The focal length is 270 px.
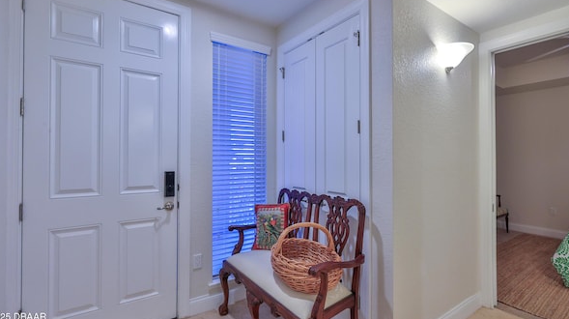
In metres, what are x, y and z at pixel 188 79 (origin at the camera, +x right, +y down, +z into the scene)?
(-0.75, -0.63, 2.14)

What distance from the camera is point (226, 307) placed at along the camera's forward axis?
7.08ft

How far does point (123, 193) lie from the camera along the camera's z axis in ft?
6.28

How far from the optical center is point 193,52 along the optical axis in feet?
7.14

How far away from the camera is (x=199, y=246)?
2206mm

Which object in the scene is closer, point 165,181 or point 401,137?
point 401,137

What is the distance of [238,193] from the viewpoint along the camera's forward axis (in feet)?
7.96

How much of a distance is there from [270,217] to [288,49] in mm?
1483

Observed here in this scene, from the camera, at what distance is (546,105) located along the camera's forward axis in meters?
4.16

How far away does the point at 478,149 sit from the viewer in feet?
7.53

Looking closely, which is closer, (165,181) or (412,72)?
(412,72)

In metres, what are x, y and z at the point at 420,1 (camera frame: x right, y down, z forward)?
(0.91, -1.05, 1.78)

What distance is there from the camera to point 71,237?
5.79 feet

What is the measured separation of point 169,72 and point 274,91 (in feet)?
3.07

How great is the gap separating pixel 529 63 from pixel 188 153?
4837 millimetres

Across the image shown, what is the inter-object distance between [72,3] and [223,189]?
1.62 m

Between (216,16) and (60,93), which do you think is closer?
(60,93)

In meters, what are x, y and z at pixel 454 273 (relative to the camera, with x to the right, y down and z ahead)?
(1.31, 0.87, 2.06)

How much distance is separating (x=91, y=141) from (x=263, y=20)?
5.57 ft

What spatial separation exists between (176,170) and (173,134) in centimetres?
27

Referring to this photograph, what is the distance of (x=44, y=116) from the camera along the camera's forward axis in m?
1.69
